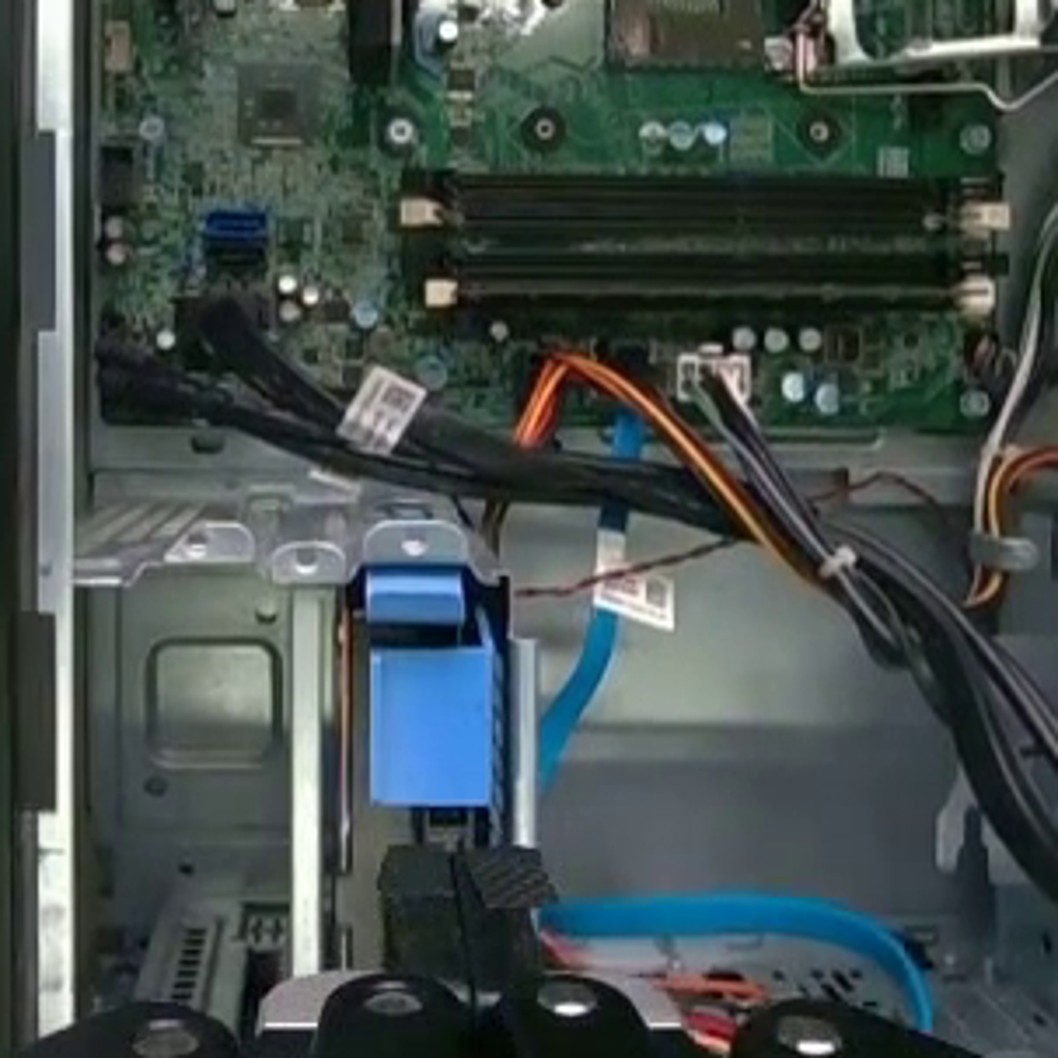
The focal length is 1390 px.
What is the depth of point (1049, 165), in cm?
38.6
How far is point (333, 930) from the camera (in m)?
0.238
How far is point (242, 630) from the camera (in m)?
0.388
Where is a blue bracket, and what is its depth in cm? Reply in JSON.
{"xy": [431, 717], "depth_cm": 23.3}
